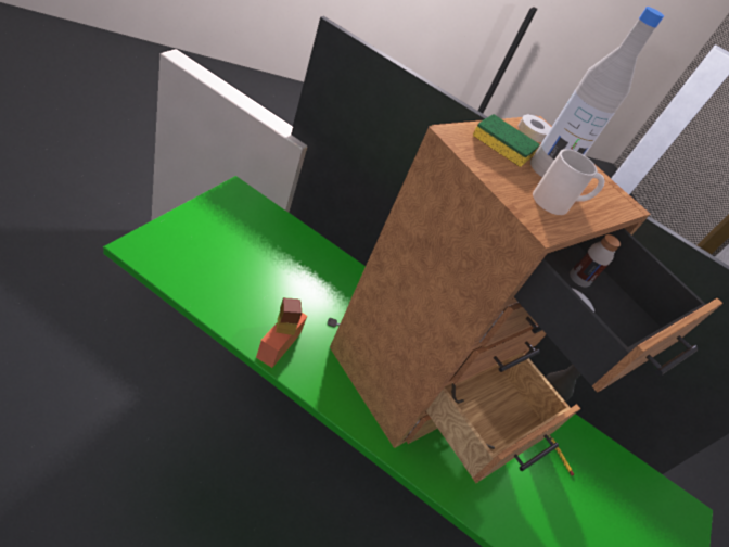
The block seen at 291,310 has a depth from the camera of 1.3 metres.
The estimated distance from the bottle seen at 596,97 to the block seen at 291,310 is 0.8 metres.
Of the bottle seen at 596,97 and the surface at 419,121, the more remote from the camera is the surface at 419,121.
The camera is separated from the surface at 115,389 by 2.2 metres.
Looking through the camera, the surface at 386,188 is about 1.9 metres away.
